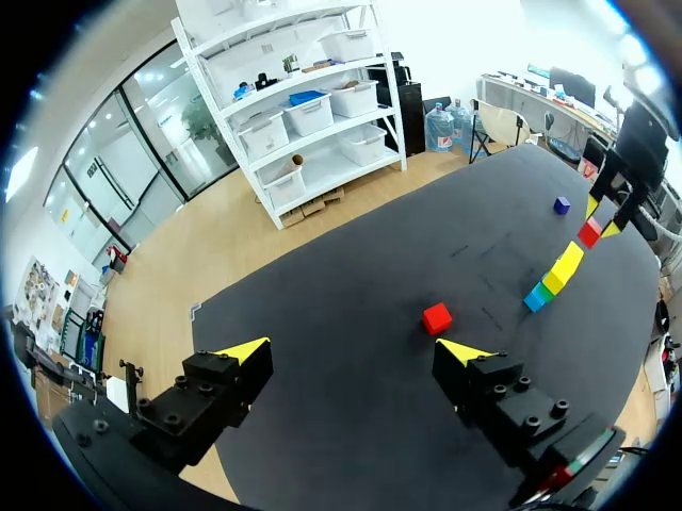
Could you figure out which of the point at <311, 125> and the point at <241, 203> is farther away? Reply in plain English.

Looks like the point at <241, 203>.

Which lies at a shorter distance from the camera: the point at <209, 250> or the point at <373, 118>? Reply in plain English.

The point at <373, 118>, I think.

Depth check: which is nearer the camera, the point at <227, 152> or the point at <442, 119>? Reply in plain English.

The point at <442, 119> is closer to the camera.

How far is the point at <442, 119> located from the point at <227, 152>? No need to be exact. Reply in plain English.

About 2.5 meters.

What distance separates the point at <270, 179> from the camera? No need to be exact. Reply in plain English.

1.4 meters or so.

